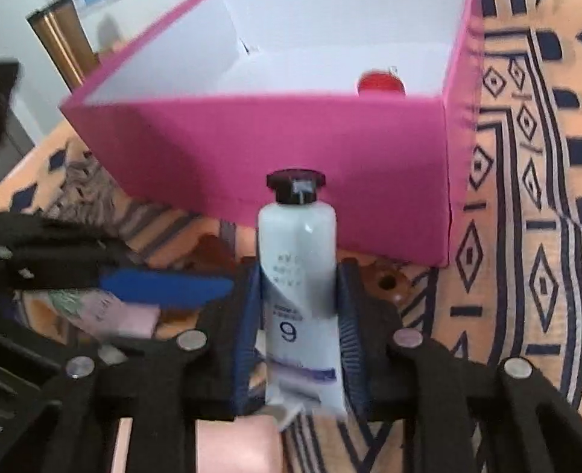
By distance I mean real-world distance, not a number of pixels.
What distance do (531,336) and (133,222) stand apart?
0.29 meters

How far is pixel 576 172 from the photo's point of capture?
0.586 feet

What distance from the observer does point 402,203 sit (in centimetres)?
15.3

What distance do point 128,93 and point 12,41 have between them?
1.03 metres

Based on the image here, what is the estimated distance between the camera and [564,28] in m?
0.22

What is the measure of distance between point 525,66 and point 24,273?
378mm

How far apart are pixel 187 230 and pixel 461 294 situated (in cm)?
18.8

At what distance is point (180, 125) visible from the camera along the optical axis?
18.0 centimetres

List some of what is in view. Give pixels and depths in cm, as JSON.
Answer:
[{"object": "white tube", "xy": [298, 280], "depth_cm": 10.8}, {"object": "pink box", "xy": [288, 154], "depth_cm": 16.1}]

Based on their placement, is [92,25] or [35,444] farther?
[92,25]

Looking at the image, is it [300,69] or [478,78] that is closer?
[478,78]

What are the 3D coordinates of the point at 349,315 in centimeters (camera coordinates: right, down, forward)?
(1.5, 2.1, 9.6)

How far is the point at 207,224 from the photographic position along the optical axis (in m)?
0.26

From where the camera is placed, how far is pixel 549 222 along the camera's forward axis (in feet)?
0.55

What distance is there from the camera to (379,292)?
17.2 cm

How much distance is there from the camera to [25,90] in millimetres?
1038

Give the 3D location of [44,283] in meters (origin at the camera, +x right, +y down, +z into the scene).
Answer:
(-0.107, 0.025, 0.137)

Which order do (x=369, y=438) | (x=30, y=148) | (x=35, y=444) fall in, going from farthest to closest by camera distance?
(x=30, y=148)
(x=369, y=438)
(x=35, y=444)
